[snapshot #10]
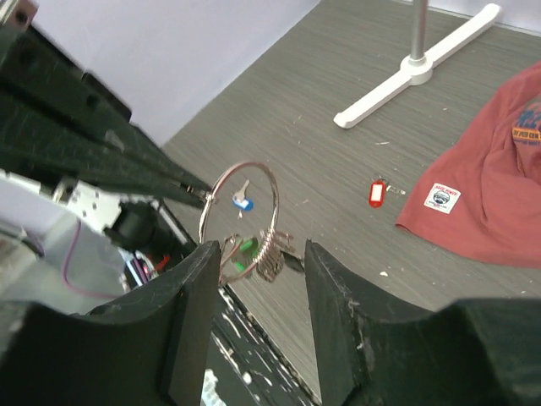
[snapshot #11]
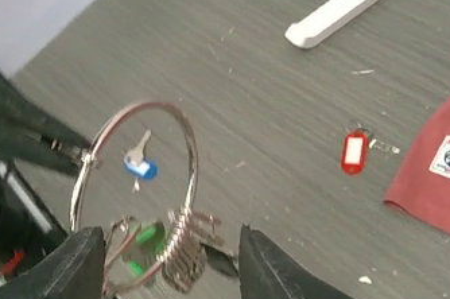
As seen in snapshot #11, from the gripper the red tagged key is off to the right.
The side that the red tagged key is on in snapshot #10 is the right.
